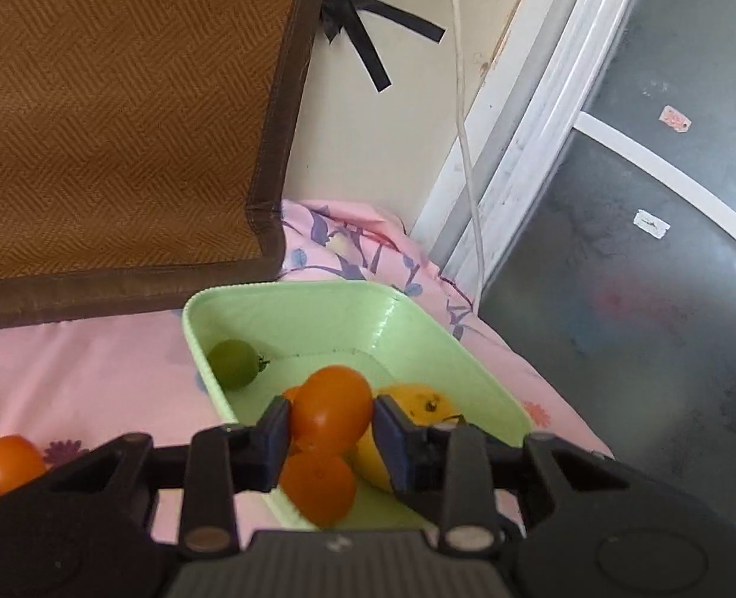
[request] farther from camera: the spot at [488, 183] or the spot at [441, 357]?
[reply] the spot at [488, 183]
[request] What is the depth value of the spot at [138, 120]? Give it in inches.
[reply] around 10.8 inches
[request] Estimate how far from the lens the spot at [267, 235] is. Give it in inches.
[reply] around 15.3 inches
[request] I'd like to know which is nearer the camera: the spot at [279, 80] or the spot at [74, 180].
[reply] the spot at [74, 180]
